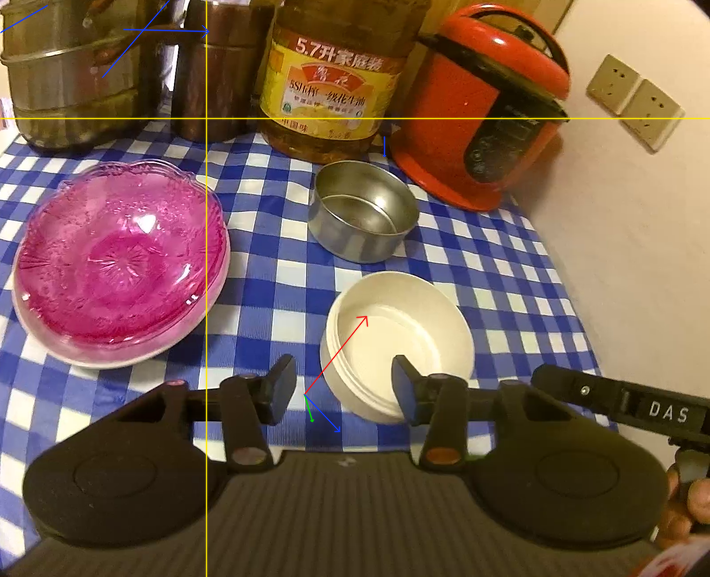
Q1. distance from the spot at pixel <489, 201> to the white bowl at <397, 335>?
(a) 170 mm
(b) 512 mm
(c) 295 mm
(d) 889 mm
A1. (c) 295 mm

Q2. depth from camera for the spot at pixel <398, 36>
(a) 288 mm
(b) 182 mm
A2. (a) 288 mm

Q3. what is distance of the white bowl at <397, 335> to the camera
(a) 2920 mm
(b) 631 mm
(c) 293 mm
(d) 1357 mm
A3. (c) 293 mm

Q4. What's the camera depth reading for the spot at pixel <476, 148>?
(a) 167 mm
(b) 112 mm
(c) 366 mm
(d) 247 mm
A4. (c) 366 mm

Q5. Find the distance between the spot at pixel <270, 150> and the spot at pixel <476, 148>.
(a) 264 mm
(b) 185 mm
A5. (a) 264 mm

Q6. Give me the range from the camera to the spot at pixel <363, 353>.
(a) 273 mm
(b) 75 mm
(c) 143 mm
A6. (a) 273 mm

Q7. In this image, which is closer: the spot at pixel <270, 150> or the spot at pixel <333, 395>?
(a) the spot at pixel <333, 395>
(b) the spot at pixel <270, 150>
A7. (a) the spot at pixel <333, 395>

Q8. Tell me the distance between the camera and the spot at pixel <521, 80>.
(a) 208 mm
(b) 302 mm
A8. (b) 302 mm

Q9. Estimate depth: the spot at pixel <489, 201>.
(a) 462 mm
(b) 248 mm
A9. (a) 462 mm

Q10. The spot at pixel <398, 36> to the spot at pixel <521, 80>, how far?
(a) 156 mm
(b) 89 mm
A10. (a) 156 mm

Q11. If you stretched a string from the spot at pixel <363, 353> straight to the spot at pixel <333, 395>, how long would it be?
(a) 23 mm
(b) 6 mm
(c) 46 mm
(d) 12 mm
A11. (c) 46 mm

